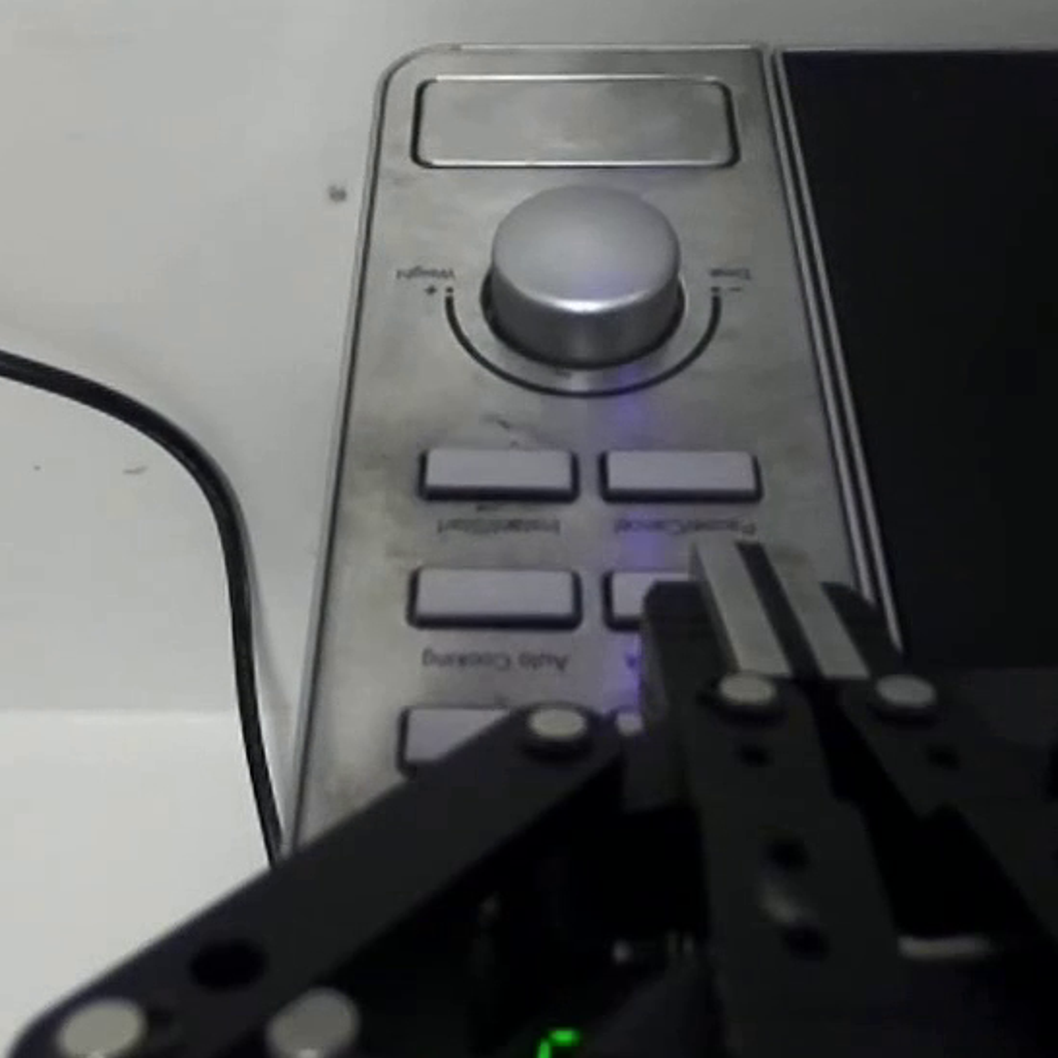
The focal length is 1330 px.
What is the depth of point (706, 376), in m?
0.21
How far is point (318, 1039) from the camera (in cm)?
8.4
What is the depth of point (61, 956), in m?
0.46
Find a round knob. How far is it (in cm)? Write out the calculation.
Position in the image: (586, 272)
Opposite edges: (485, 278), (681, 278)
Apparent size = 681 - 485 = 196 px
Physical size ≈ 3.1 cm
Depth = focal length * physical size / apparent size = 1330 * 3.1 / 196 = 21.0 cm
